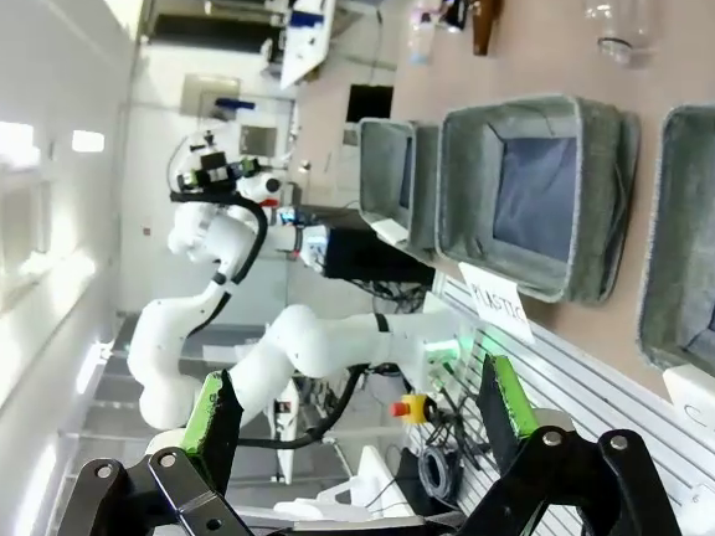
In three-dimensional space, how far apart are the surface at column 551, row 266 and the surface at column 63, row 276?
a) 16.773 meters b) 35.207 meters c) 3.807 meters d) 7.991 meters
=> c)
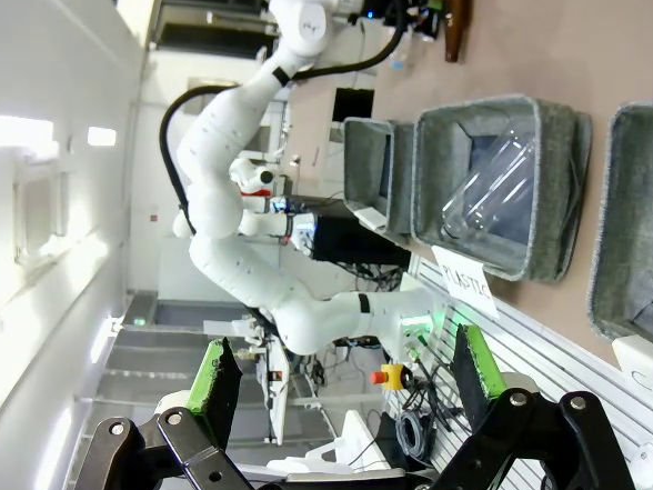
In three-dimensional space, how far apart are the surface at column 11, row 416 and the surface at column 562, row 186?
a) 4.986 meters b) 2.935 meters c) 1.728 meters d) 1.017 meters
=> b)
